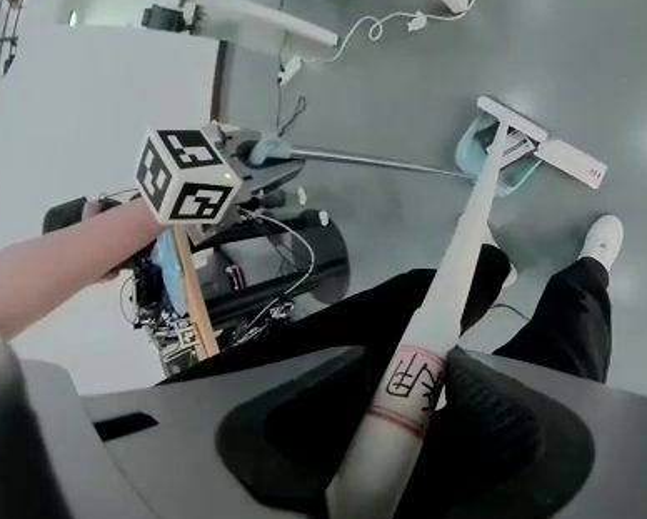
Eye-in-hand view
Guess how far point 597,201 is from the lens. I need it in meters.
Looks like 0.411 m.
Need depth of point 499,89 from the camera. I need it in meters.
The camera is 0.547 m from point 499,89.
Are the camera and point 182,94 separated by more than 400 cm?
No
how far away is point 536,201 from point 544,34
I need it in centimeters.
About 54.7 cm.
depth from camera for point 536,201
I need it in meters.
Somewhere near 0.559 m.
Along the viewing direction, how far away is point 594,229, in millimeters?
It's about 420 mm away.
